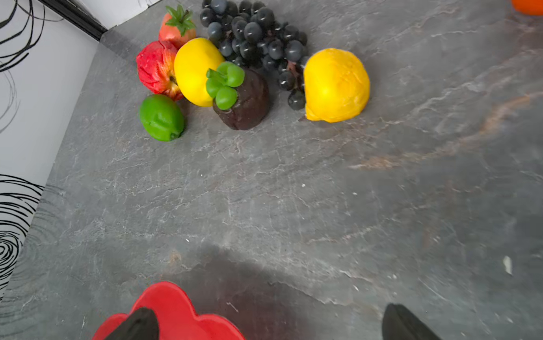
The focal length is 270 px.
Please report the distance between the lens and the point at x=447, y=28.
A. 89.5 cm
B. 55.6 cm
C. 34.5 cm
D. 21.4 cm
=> D. 21.4 cm
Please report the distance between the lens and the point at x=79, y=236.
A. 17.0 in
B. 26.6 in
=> A. 17.0 in
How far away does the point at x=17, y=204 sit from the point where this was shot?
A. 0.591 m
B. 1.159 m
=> A. 0.591 m
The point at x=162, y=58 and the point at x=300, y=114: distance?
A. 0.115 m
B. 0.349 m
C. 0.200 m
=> C. 0.200 m
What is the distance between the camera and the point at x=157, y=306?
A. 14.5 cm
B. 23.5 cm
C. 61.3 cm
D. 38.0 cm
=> B. 23.5 cm
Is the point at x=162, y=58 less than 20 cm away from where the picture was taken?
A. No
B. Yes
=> A. No
